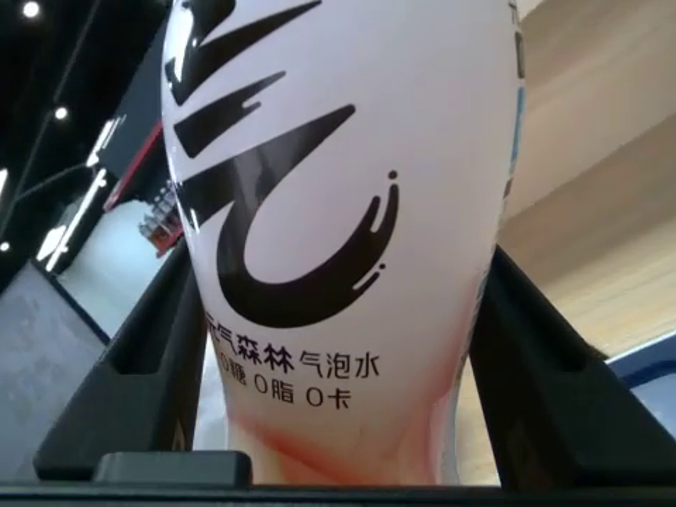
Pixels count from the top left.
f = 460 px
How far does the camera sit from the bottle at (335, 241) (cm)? 7.1 centimetres
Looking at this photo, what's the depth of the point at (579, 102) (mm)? 414 millimetres
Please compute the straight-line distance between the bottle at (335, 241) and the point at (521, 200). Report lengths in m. 0.453 metres
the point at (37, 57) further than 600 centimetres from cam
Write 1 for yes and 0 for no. 0
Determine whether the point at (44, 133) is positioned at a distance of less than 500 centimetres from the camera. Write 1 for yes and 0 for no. 1
